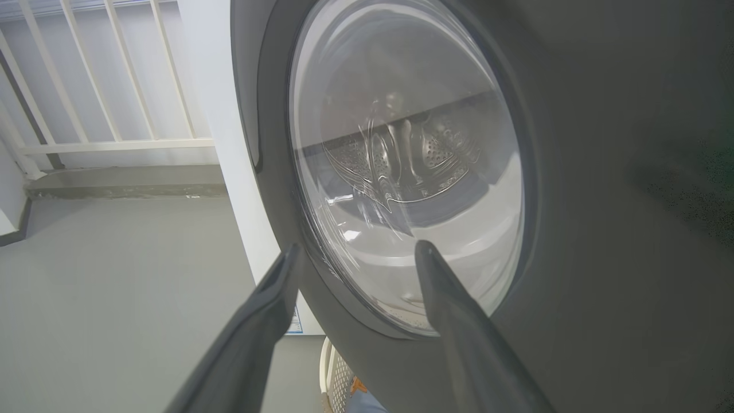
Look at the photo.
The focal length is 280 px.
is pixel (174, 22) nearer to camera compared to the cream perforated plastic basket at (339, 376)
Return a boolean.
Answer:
false
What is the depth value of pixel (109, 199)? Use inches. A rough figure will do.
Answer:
49 in
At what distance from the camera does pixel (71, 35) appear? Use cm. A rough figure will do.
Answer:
99 cm
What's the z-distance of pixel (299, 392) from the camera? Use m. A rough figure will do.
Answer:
0.54 m
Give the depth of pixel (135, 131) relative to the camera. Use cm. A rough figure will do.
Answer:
120 cm
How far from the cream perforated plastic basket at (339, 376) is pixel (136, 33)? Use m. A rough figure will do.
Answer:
1.33 m
